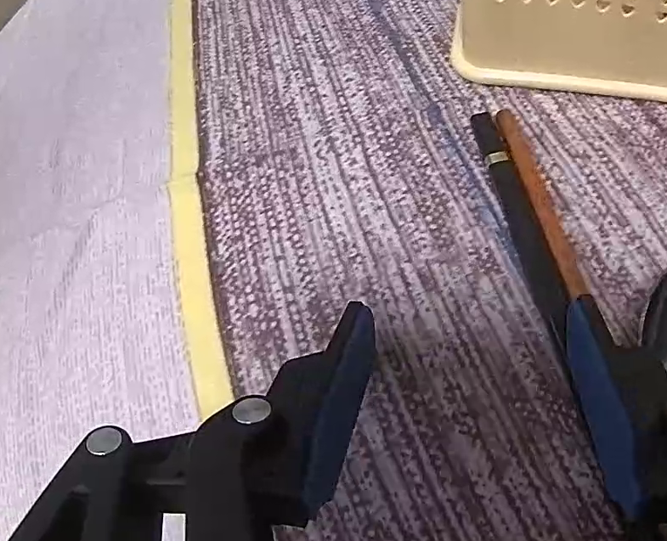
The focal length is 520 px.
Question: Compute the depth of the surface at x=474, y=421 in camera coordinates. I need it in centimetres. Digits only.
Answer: 12.0

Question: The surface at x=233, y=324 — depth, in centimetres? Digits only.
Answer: 14.4

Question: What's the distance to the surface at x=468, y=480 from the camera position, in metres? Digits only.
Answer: 0.113

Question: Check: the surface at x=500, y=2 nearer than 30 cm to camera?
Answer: yep

